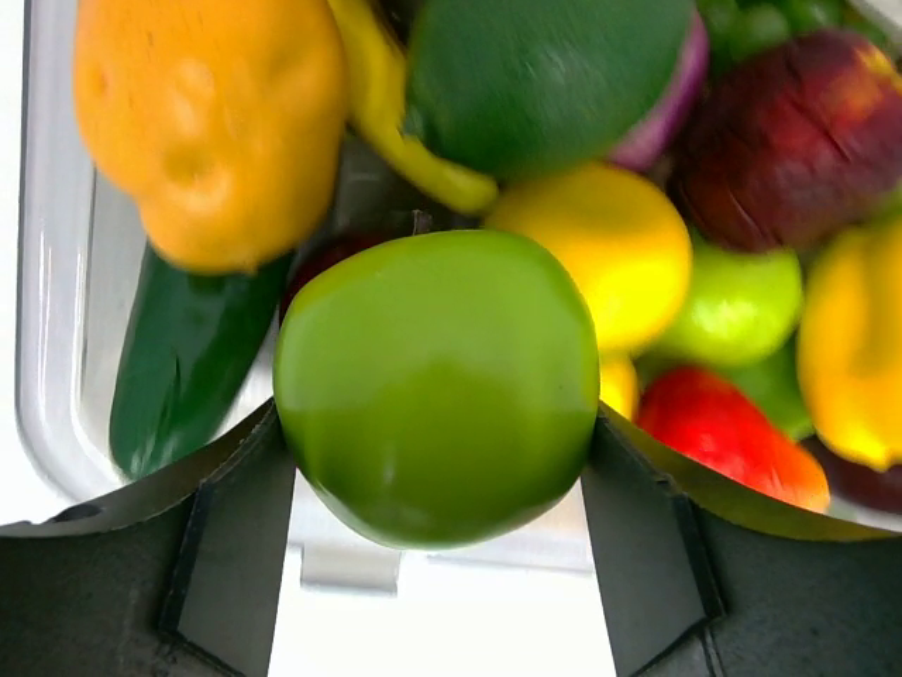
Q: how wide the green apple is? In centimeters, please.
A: Roughly 7 centimeters.
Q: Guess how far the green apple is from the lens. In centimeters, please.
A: 11 centimeters, roughly.
